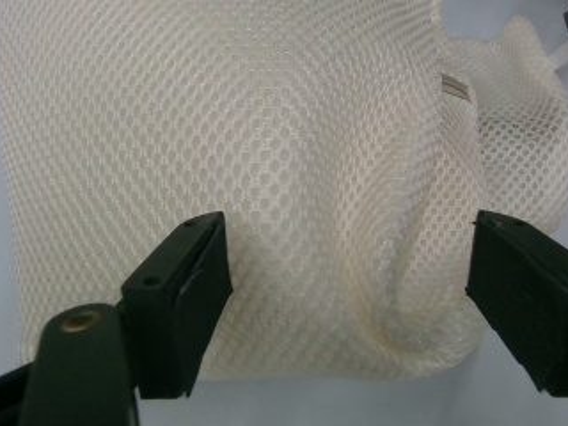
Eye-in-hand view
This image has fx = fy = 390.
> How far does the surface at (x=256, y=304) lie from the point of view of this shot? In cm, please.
10.7 centimeters
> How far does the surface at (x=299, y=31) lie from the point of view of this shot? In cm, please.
13.7 centimeters
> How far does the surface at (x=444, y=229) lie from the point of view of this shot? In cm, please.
14.2 centimeters
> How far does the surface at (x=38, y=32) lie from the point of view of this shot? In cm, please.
15.7 centimeters
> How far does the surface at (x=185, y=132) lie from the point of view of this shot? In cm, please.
13.3 centimeters
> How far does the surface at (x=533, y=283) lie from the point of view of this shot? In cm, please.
7.0 centimeters
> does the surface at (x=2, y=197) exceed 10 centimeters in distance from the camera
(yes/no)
Yes
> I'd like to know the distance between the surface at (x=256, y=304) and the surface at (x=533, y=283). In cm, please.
6.7 centimeters
